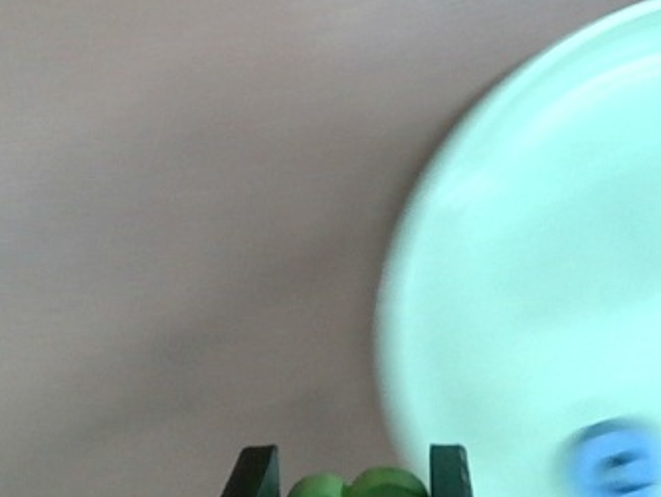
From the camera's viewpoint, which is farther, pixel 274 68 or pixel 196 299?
pixel 196 299

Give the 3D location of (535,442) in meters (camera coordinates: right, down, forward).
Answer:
(0.067, 0.063, 0.247)

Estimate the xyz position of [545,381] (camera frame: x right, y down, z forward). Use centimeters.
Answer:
(6.9, 4.3, 24.3)

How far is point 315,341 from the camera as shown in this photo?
0.252 meters

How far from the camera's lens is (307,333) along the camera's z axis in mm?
251

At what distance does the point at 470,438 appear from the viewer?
24.3cm

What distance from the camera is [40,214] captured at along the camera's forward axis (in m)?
0.250

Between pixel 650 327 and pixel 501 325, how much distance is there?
0.047 meters

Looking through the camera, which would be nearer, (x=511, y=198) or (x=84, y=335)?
(x=511, y=198)

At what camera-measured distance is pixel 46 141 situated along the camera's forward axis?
0.244 meters

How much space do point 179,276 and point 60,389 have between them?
5.8cm

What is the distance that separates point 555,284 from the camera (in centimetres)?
23.4

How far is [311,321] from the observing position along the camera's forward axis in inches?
9.85

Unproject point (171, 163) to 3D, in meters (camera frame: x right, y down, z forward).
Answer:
(-0.049, -0.027, 0.241)

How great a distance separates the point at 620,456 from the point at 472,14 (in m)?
0.147

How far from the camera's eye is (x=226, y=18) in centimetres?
22.8

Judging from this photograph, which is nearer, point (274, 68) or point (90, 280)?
point (274, 68)

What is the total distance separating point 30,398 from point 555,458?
175 millimetres

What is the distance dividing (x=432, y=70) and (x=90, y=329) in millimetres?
138

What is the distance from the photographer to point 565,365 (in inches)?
9.49
